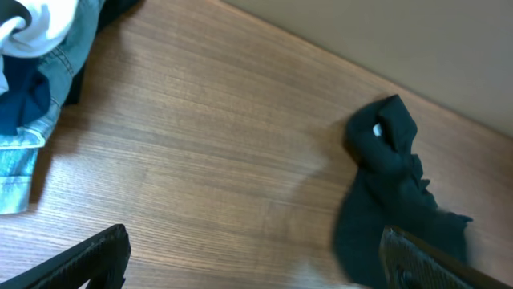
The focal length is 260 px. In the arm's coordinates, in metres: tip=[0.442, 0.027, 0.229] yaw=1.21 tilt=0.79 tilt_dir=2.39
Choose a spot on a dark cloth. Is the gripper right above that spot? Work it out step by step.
Dark cloth: pixel (26, 100)
Spot straight below the gripper: (183, 220)
Gap right in the image ≈ -0.147 m
Gap up in the image ≈ 0.098 m
Image right, in the arm's axes = (cos(yaw), sin(yaw)) = (cos(1.21), sin(1.21)) = (0.353, 0.936)
Image up, in the arm's axes = (-sin(yaw), cos(yaw)) = (-0.936, 0.353)
Move = gap right × image right + gap up × image up = -0.147 × (0.353, 0.936) + 0.098 × (-0.936, 0.353) = (-0.144, -0.103) m
Goal = tip + move = (0.442, 0.027) + (-0.144, -0.103) = (0.298, -0.076) m
Distance to move = √((-0.144)² + (-0.103)²) = 0.177 m
Lined up (within 0.02 m)? 0.177 ≥ 0.02, so no
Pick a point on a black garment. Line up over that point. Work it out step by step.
Black garment: pixel (389, 200)
Spot straight below the gripper: (183, 220)
Gap right in the image ≈ 0.332 m
Gap up in the image ≈ 0.033 m
Image right, in the arm's axes = (cos(yaw), sin(yaw)) = (cos(1.21), sin(1.21)) = (0.353, 0.936)
Image up, in the arm's axes = (-sin(yaw), cos(yaw)) = (-0.936, 0.353)
Move = gap right × image right + gap up × image up = 0.332 × (0.353, 0.936) + 0.033 × (-0.936, 0.353) = (0.086, 0.322) m
Goal = tip + move = (0.442, 0.027) + (0.086, 0.322) = (0.528, 0.349) m
Distance to move = √(0.086² + 0.322²) = 0.333 m
Lined up to begin with (within 0.02 m)? 0.333 ≥ 0.02, so no
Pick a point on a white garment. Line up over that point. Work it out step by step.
White garment: pixel (27, 44)
Spot straight below the gripper: (183, 220)
Gap right in the image ≈ -0.145 m
Gap up in the image ≈ 0.137 m
Image right, in the arm's axes = (cos(yaw), sin(yaw)) = (cos(1.21), sin(1.21)) = (0.353, 0.936)
Image up, in the arm's axes = (-sin(yaw), cos(yaw)) = (-0.936, 0.353)
Move = gap right × image right + gap up × image up = -0.145 × (0.353, 0.936) + 0.137 × (-0.936, 0.353) = (-0.179, -0.087) m
Goal = tip + move = (0.442, 0.027) + (-0.179, -0.087) = (0.263, -0.060) m
Distance to move = √((-0.179)² + (-0.087)²) = 0.199 m
Lined up to begin with (within 0.02 m)? 0.199 ≥ 0.02, so no
